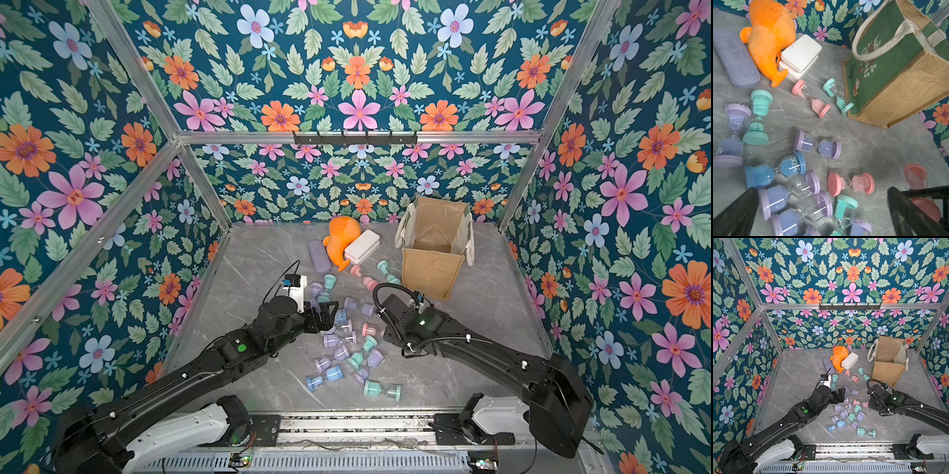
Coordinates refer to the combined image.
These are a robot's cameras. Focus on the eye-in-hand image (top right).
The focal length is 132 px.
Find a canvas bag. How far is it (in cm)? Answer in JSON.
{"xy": [908, 82], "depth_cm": 29.8}
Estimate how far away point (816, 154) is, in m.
0.314
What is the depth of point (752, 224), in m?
0.085
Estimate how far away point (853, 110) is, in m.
0.418
